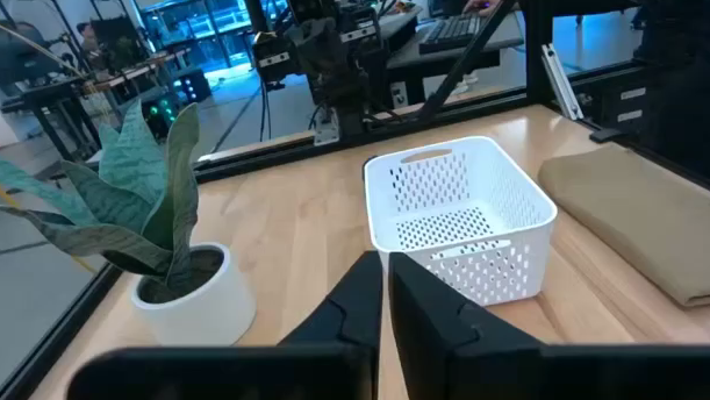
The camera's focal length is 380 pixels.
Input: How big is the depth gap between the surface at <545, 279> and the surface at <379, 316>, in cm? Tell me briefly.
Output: Around 27.2 cm, I think.
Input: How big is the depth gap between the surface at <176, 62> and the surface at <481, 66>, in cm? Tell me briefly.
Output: Around 316.9 cm, I think.
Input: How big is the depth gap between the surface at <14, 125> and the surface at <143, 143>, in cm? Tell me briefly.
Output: Around 313.2 cm, I think.
